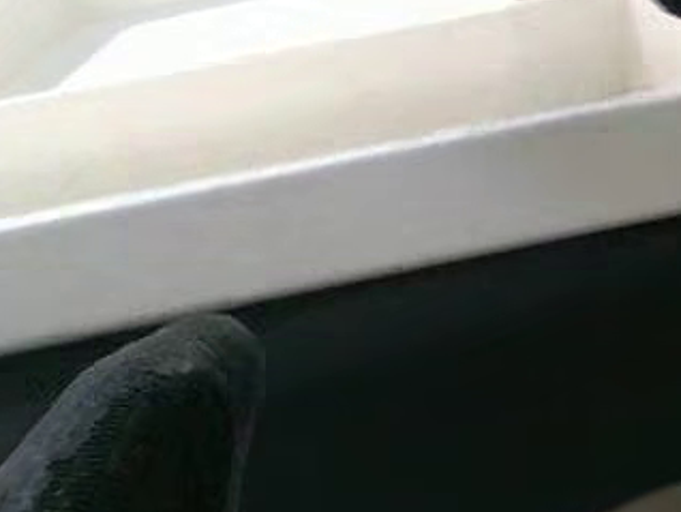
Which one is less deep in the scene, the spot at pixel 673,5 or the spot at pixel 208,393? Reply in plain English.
Looks like the spot at pixel 208,393.
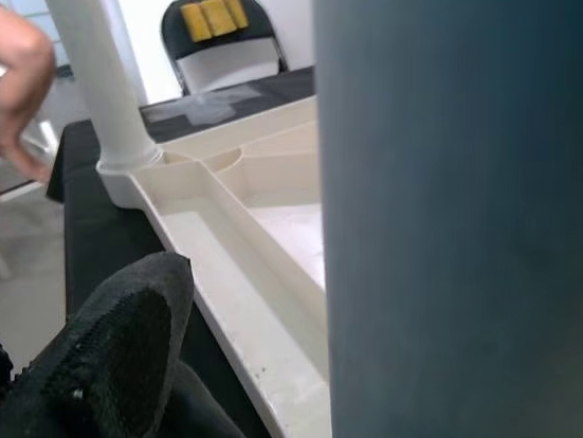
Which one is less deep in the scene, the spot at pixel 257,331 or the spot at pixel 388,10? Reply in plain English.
Looks like the spot at pixel 388,10.
